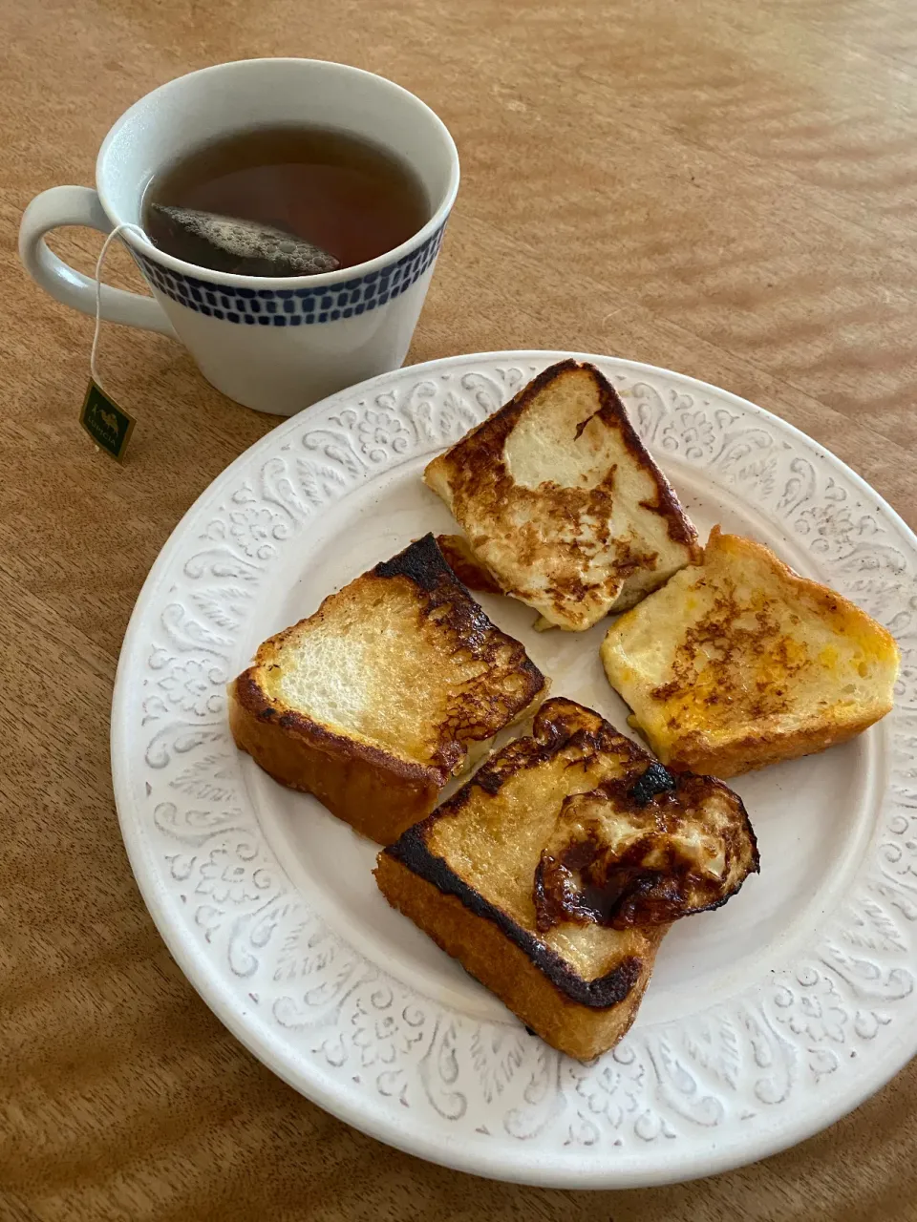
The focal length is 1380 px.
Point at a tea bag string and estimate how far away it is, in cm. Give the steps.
Location: (99, 295)
Edge pixels: (92, 379), (117, 225)
Span in the image = √((117 - 92)² + (379 - 225)²) = 156 px
Physical span ≈ 4.5 cm
Distance = focal length · physical span / span in the image = 1380 · 4.5 / 156 = 39.8 cm
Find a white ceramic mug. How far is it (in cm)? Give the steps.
Location: (258, 312)
Edge pixels: (23, 217), (437, 249)
Span in the image = √((437 - 23)² + (249 - 217)²) = 415 px
Physical span ≈ 11.9 cm
Distance = focal length · physical span / span in the image = 1380 · 11.9 / 415 = 39.6 cm
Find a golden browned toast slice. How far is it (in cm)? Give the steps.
Location: (507, 878)
Edge pixels: (471, 970), (658, 765)
Span in the image = √((658 - 471)² + (970 - 765)²) = 277 px
Physical span ≈ 6.7 cm
Distance = focal length · physical span / span in the image = 1380 · 6.7 / 277 = 33.4 cm
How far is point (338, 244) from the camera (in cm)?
39.9
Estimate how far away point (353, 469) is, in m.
0.40
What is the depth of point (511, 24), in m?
0.55
